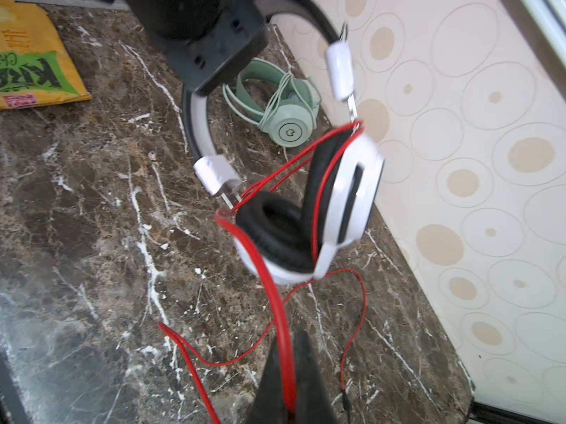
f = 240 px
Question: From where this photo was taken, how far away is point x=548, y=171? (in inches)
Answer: around 15.3 in

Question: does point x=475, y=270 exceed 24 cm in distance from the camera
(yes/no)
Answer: yes

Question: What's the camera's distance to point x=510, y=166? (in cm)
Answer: around 42.5 cm

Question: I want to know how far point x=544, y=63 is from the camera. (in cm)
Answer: around 35.1 cm

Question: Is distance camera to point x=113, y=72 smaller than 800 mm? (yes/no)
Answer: yes

